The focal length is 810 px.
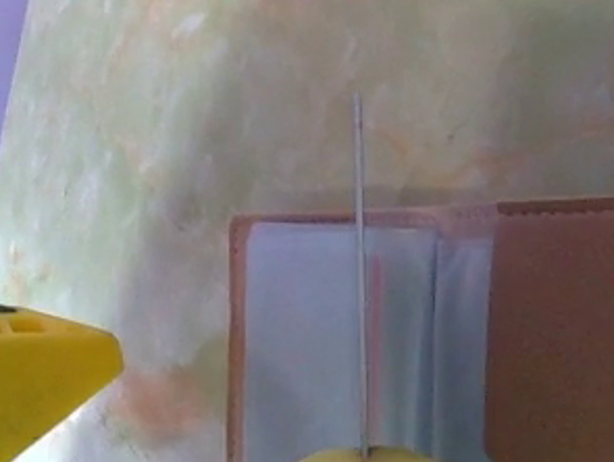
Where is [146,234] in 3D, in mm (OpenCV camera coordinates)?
(-59, 1, 305)

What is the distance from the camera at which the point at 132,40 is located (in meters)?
0.346

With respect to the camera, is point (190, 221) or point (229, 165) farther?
point (190, 221)

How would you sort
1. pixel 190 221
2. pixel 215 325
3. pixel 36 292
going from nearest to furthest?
1. pixel 215 325
2. pixel 190 221
3. pixel 36 292

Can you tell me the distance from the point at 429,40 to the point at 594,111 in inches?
1.97

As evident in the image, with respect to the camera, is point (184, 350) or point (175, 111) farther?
point (175, 111)

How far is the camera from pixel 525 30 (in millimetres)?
149

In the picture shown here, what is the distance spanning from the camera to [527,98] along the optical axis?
0.147 meters

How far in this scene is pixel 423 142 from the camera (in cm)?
17.2

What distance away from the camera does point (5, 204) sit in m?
0.522

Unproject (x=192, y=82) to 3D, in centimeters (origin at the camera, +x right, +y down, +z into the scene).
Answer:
(-4.0, -5.2, 28.4)

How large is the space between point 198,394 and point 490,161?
0.439 ft

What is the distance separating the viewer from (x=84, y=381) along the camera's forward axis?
26.9cm

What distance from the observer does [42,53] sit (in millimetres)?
484

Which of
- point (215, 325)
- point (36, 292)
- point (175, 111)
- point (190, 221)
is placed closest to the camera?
point (215, 325)

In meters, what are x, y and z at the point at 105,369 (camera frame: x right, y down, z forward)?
(-0.065, 0.045, 0.271)

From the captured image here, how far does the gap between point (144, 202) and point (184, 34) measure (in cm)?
6.5

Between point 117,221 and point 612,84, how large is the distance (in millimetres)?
241

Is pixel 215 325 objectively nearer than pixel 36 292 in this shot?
Yes

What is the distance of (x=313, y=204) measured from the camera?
0.207m

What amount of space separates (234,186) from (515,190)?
11.7cm

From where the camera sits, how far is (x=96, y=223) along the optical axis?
0.358 metres

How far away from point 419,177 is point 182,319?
12.2 centimetres
